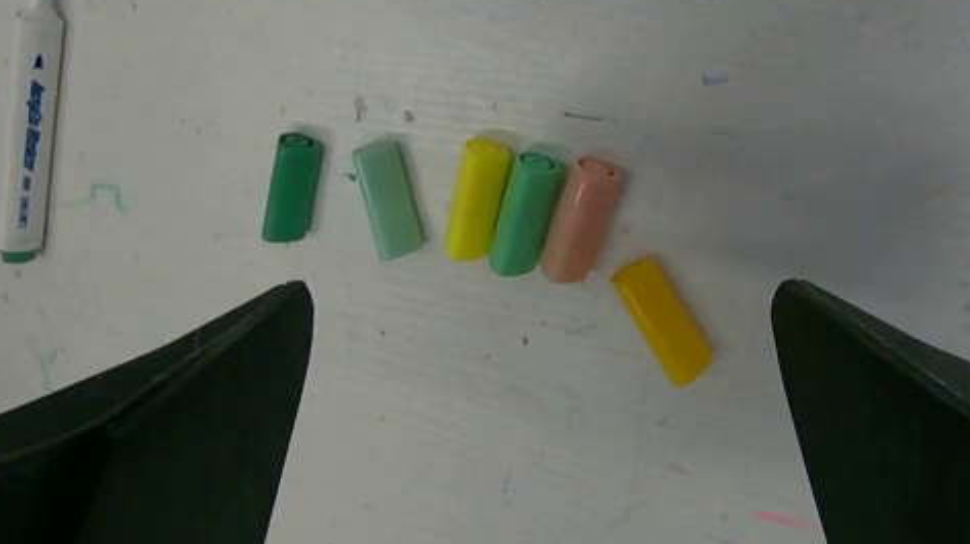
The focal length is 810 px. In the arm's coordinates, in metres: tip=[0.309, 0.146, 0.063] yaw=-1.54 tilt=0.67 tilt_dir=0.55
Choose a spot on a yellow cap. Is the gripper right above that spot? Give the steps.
Yellow cap: pixel (643, 285)
Where the gripper would land: (616, 183)
Offset right in the image ≈ 0.007 m
Offset up in the image ≈ -0.025 m
Image right, in the arm's axes = (cos(yaw), sin(yaw)) = (cos(-1.54), sin(-1.54)) = (0.031, -1.000)
Image up, in the arm's axes = (-sin(yaw), cos(yaw)) = (1.000, 0.031)
Move = offset right × image right + offset up × image up = 0.007 × (0.031, -1.000) + (-0.025) × (1.000, 0.031) = (-0.025, -0.008) m
New position = tip + move = (0.309, 0.146) + (-0.025, -0.008) = (0.284, 0.138) m
Length of the move = √((-0.025)² + (-0.008)²) = 0.026 m
Lined up (within 0.02 m)? 0.026 ≥ 0.02, so no
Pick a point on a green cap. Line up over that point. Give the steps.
Green cap: pixel (535, 191)
Where the gripper would land: (616, 183)
Offset right in the image ≈ -0.020 m
Offset up in the image ≈ -0.003 m
Image right, in the arm's axes = (cos(yaw), sin(yaw)) = (cos(-1.54), sin(-1.54)) = (0.031, -1.000)
Image up, in the arm's axes = (-sin(yaw), cos(yaw)) = (1.000, 0.031)
Move = offset right × image right + offset up × image up = -0.020 × (0.031, -1.000) + (-0.003) × (1.000, 0.031) = (-0.004, 0.020) m
New position = tip + move = (0.309, 0.146) + (-0.004, 0.020) = (0.305, 0.166) m
Length of the move = √((-0.004)² + 0.020²) = 0.02040 m
Lined up before the move (within 0.02 m)? 0.02040 ≥ 0.02, so no
